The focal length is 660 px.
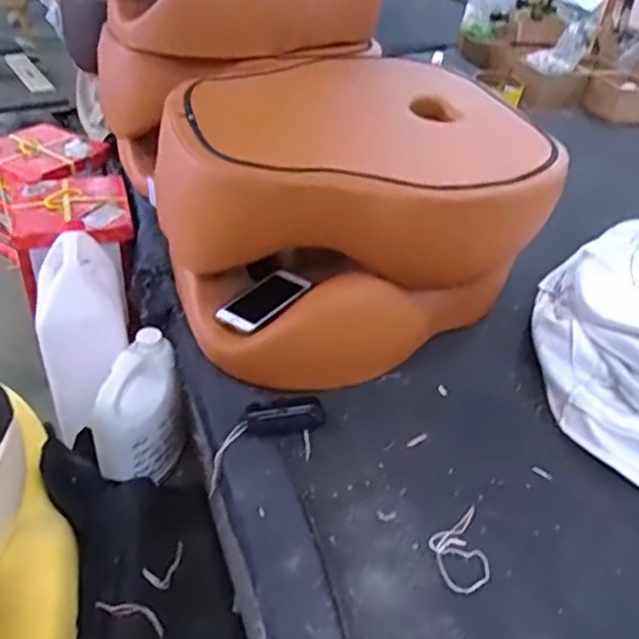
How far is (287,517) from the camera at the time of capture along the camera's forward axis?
0.82 m

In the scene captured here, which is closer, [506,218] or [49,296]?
[506,218]

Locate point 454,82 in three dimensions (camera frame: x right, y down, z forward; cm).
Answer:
(22.3, -39.1, 109.5)

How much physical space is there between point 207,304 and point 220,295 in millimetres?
27

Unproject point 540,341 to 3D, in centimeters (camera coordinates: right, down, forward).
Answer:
(35.6, 3.6, 106.5)

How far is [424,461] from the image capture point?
2.977 feet

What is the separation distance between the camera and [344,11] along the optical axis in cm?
136.7

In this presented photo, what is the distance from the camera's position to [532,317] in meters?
1.14

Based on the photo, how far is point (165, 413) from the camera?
1139 millimetres

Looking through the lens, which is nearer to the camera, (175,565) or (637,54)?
(175,565)

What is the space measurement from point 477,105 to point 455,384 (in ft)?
1.48

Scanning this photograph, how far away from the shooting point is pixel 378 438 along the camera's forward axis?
931 mm

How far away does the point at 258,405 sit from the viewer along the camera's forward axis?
95.0cm

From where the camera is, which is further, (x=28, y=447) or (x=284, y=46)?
(x=284, y=46)

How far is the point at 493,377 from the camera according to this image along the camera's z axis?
3.453 ft

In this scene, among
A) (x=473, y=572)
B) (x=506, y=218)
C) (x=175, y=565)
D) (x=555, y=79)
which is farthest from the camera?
(x=555, y=79)

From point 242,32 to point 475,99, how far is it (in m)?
0.52

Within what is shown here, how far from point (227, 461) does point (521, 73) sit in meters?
1.73

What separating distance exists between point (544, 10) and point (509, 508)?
191.0 centimetres

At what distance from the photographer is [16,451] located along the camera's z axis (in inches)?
39.43

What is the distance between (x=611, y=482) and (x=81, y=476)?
33.40 inches

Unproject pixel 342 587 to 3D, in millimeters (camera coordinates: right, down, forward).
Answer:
(26, 305, 754)

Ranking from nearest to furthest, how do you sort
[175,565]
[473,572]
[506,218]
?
[473,572]
[506,218]
[175,565]
